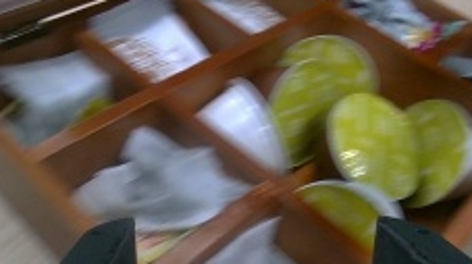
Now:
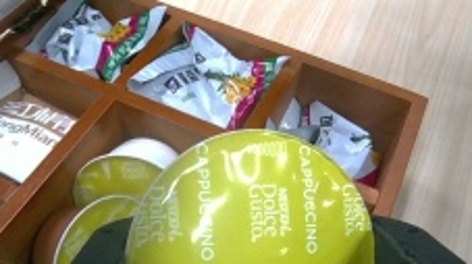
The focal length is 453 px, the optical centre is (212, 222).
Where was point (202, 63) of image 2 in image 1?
[393, 13]
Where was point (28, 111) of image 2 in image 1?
[250, 5]
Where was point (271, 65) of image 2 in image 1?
[449, 26]
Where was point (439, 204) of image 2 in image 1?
out of view
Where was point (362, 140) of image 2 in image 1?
out of view
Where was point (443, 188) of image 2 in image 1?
out of view
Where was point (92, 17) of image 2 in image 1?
out of view
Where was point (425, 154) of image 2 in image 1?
out of view
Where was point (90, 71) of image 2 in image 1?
out of view
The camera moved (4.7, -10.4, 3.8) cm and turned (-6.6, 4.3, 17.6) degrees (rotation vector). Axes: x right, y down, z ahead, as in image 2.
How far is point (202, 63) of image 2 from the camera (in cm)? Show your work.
Match in image 1: (393, 13)
Lens distortion: small
With the camera's turn undone = (393, 13) rotated by (6.6, -4.3, -17.6) degrees = (284, -91)
Parallax in y = -91 - 63 = -154 px
Pixels from centre = -91 - 222 = -313 px
Depth = (focal length × move down - pixels from centre × move ahead) / parallax = (453 × (-10.4) - (-313) × 3.8) / (-154) = (-4711.2 - (-1189.4)) / (-154) = -3521.8 / (-154) = 22.9 cm
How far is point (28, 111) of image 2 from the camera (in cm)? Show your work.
Match in image 1: (250, 5)
Lens distortion: small
With the camera's turn undone = (250, 5) rotated by (6.6, -4.3, -17.6) degrees = (138, -59)
Parallax in y = -59 - 111 = -170 px
Pixels from centre = -59 - 222 = -281 px
Depth = (focal length × move down - pixels from centre × move ahead) / parallax = (453 × (-10.4) - (-281) × 3.8) / (-170) = (-4711.2 - (-1067.8)) / (-170) = -3643.4 / (-170) = 21.4 cm
